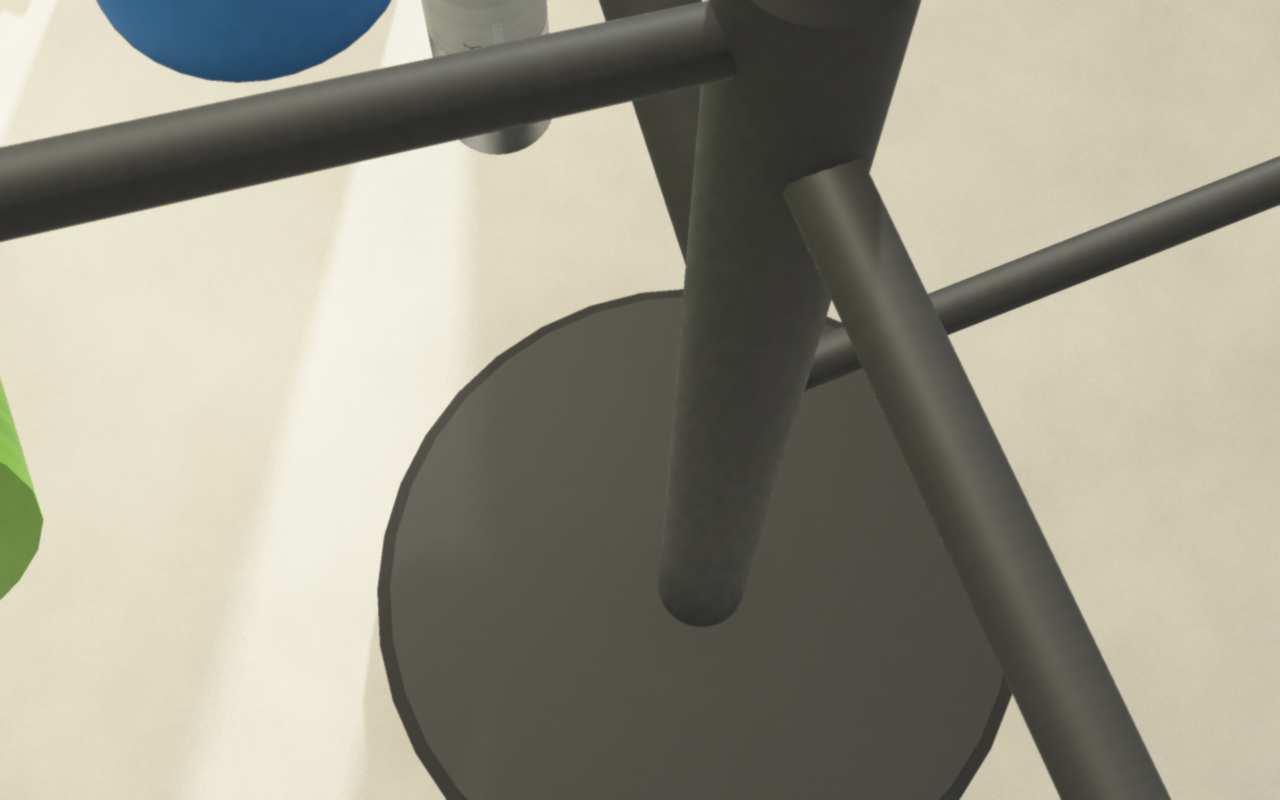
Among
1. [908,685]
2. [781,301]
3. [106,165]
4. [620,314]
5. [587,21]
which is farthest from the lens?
[587,21]

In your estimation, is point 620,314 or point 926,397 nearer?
point 926,397

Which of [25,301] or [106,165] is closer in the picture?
[106,165]

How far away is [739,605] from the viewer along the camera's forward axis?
35.3 centimetres

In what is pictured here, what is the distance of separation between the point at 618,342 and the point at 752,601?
2.40 inches

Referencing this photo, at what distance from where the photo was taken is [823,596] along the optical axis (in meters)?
0.354

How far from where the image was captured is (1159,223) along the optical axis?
0.784 ft

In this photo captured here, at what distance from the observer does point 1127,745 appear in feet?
0.456

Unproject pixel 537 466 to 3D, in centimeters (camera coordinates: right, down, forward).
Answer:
(-2.1, 1.4, 36.2)

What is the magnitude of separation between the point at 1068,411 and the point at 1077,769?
0.822 feet

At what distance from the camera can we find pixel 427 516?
14.09 inches

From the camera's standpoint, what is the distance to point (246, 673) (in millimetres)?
362

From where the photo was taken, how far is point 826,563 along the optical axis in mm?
356

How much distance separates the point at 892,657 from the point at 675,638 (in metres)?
0.043

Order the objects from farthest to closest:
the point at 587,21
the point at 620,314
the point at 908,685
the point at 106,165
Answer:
1. the point at 587,21
2. the point at 620,314
3. the point at 908,685
4. the point at 106,165

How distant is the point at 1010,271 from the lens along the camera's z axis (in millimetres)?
239

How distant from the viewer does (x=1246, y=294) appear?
0.390 m

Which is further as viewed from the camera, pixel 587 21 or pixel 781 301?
pixel 587 21

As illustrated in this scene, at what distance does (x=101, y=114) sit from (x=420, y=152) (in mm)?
73

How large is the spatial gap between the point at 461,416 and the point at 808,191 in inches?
8.43

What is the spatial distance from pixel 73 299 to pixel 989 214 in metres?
0.202

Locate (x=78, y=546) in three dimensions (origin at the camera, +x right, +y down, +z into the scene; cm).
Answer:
(-11.7, 3.0, 37.0)

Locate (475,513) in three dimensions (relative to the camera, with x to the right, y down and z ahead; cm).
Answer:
(-3.3, 2.3, 35.8)
